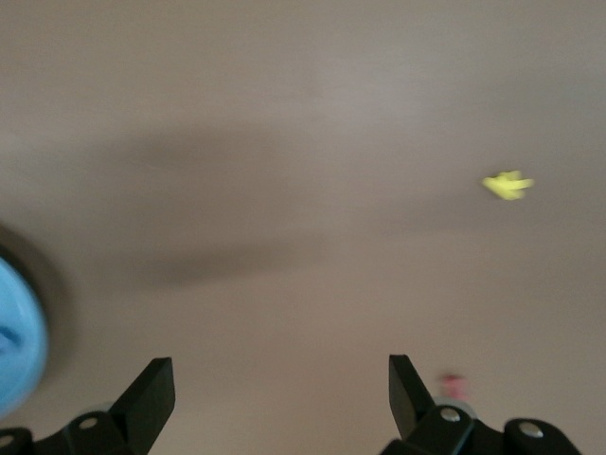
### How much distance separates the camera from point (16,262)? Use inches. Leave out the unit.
13.1

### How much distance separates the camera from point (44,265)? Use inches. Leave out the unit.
13.2

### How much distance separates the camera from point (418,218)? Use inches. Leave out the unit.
14.1

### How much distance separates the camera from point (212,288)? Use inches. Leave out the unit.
14.1

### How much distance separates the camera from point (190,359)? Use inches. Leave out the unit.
14.8

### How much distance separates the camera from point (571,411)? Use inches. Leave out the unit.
17.6

